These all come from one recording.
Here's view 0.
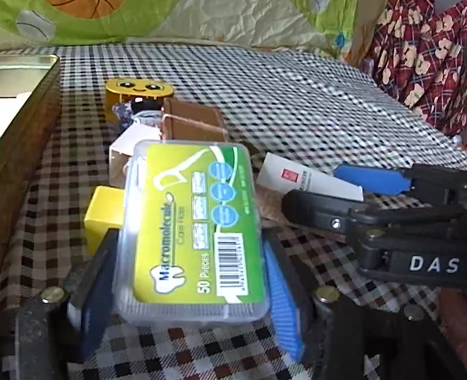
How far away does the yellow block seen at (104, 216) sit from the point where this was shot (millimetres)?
135 millimeters
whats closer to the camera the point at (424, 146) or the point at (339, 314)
The point at (339, 314)
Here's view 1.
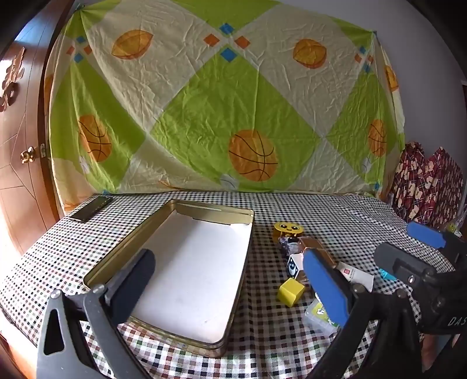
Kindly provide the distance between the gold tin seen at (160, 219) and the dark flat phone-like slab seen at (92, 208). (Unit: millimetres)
271 millimeters
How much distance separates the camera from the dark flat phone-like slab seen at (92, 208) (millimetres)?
423 millimeters
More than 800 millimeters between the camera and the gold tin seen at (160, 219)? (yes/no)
No
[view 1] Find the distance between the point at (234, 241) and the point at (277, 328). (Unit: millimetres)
189 millimeters
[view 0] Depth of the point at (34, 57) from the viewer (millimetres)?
213 millimeters
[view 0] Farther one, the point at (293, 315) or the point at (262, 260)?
The point at (262, 260)
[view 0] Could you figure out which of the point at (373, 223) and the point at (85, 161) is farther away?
The point at (85, 161)
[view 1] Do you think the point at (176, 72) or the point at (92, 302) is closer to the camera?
The point at (92, 302)
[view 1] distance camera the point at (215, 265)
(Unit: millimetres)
280 millimeters
